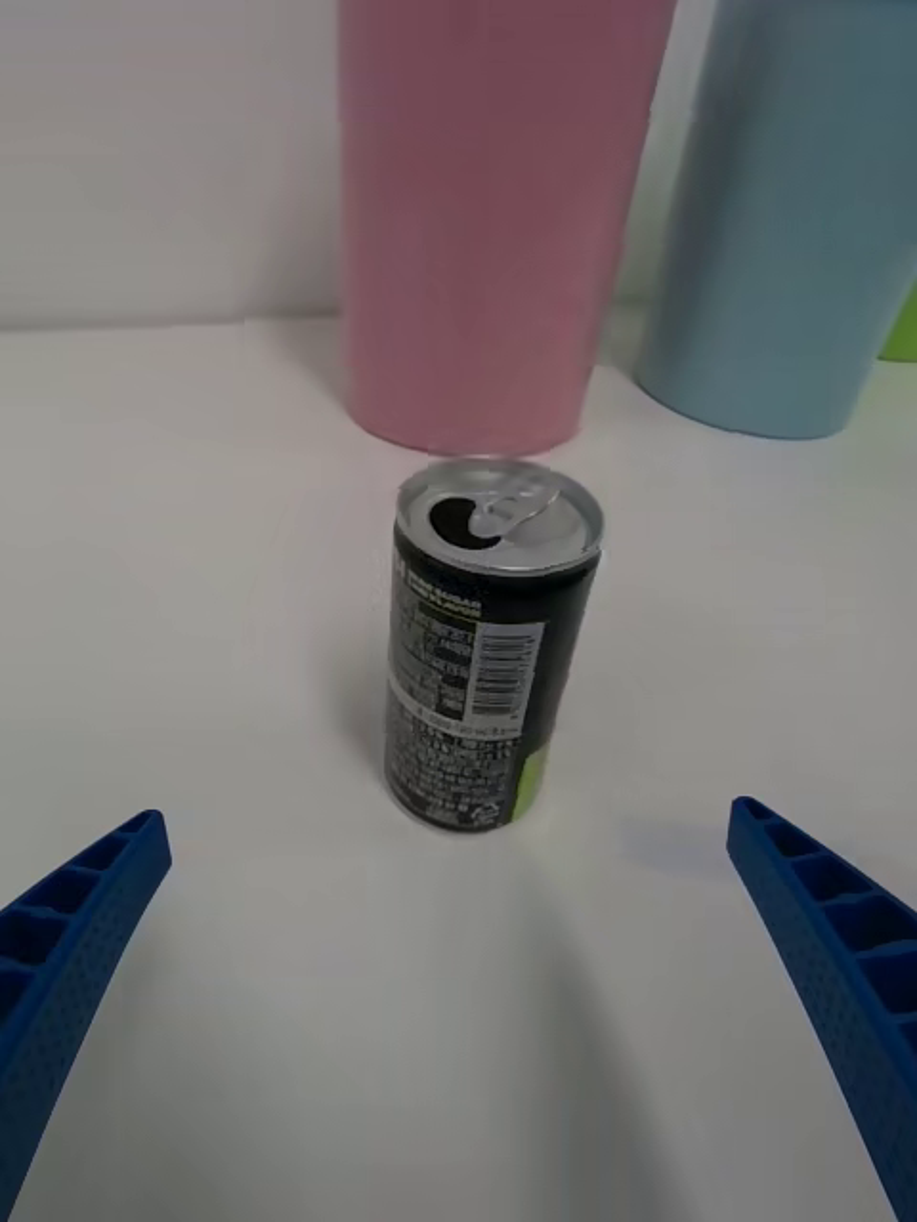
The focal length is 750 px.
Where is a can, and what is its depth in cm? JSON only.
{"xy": [488, 587], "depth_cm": 17.1}
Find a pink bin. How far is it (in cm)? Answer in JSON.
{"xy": [488, 193], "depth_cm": 33.7}
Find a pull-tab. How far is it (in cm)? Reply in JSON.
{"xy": [505, 510], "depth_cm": 19.2}
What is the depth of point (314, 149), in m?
0.507
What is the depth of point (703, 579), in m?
0.350
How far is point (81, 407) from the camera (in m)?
0.441
